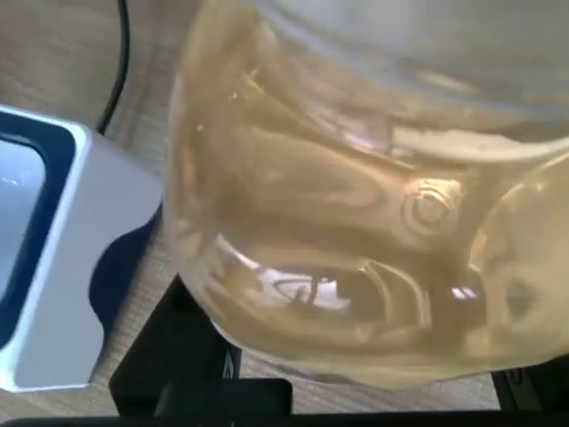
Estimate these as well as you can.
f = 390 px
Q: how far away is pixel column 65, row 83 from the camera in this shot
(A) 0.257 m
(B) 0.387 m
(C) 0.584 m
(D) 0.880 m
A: (A)
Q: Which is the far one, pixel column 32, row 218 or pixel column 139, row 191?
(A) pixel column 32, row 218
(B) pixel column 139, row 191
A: (B)
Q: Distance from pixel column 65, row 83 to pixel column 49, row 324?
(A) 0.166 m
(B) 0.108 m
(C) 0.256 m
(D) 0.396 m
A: (A)
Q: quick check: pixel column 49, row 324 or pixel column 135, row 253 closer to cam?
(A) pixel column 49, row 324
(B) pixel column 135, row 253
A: (A)
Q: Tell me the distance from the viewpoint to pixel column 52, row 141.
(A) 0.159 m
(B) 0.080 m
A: (A)
